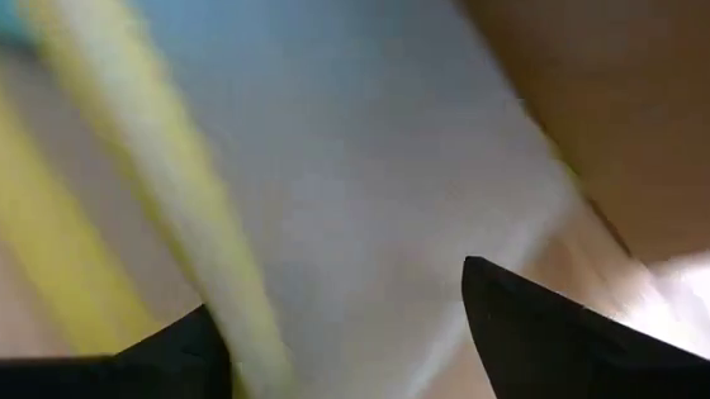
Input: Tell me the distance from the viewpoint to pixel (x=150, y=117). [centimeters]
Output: It's 12.7 cm away.
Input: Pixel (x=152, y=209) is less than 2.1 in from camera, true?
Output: No
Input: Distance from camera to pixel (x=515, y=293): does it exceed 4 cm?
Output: Yes
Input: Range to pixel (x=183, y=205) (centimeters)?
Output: Roughly 12.2 cm from the viewpoint.
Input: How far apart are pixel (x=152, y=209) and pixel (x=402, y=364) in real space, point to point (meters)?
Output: I get 0.092 m.
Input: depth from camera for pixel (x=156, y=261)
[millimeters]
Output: Approximately 111 mm.
